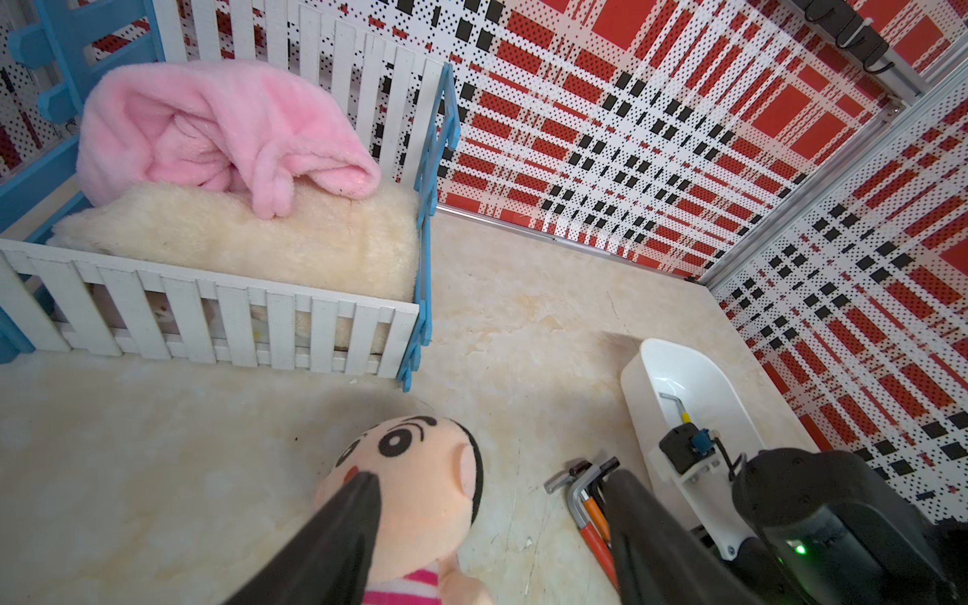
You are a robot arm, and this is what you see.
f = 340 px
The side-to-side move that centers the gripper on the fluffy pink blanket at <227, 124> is 19.0 cm left.
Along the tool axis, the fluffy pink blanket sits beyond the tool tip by 21.0 cm.
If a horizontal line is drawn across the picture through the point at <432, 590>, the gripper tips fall above it.
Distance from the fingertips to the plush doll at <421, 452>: 13.4 cm.
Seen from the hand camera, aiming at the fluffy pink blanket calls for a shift up.
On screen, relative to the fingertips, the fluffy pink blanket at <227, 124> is higher.
